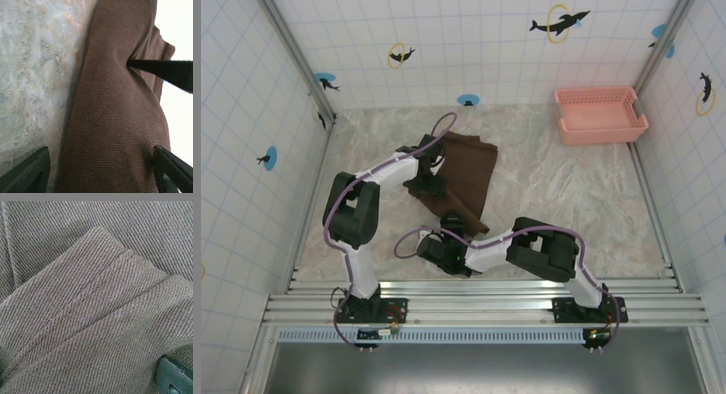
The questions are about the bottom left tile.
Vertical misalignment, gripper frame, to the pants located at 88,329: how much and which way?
up by 0.8 inches
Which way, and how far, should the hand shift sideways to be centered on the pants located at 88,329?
right by 0.2 inches
